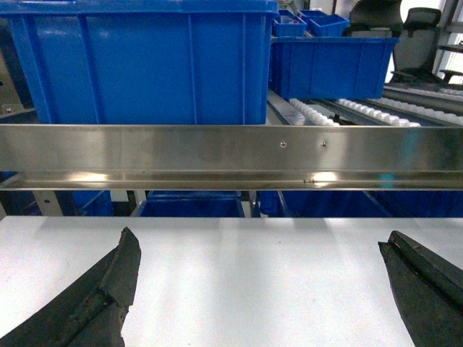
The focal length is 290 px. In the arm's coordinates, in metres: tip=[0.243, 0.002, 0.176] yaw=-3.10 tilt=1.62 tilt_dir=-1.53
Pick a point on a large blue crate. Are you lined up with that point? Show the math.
Large blue crate: at (118, 61)
Going straight down, the gripper lands: below the picture
Error right in the picture: about -0.163 m
Error up in the picture: about 0.325 m
Picture right, in the arm's axes = (cos(yaw), sin(yaw)) = (cos(-3.10), sin(-3.10)) = (-0.999, -0.042)
Picture up, in the arm's axes = (-sin(yaw), cos(yaw)) = (0.042, -0.999)
Move = error right * picture right + error up * picture up = -0.163 * (-0.999, -0.042) + 0.325 * (0.042, -0.999) = (0.176, -0.318) m
Goal = tip + move = (0.243, 0.002) + (0.176, -0.318) = (0.419, -0.316) m
Distance to move = sqrt(0.176^2 + (-0.318)^2) = 0.363 m
Lined up (within 0.02 m)? 0.363 >= 0.02, so no
